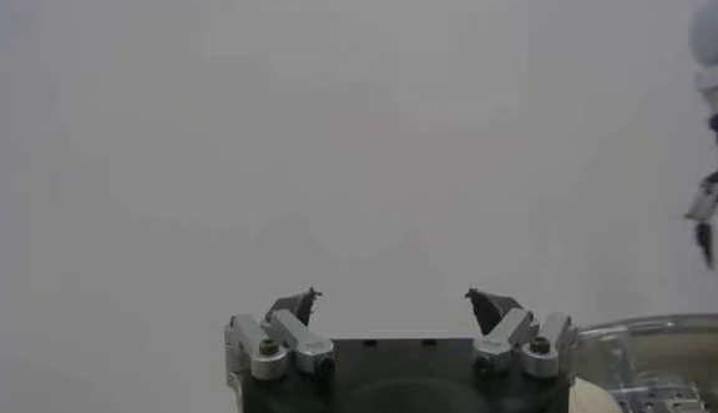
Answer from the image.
Which of the spot at <64, 222> and the spot at <623, 144> is the camera farther from? spot at <623, 144>
Under 0.5 metres from the camera, the spot at <262, 49>? Yes or no? no
How far from the camera would you say the spot at <473, 212> is in metres? A rough figure will do. Number only. 0.71
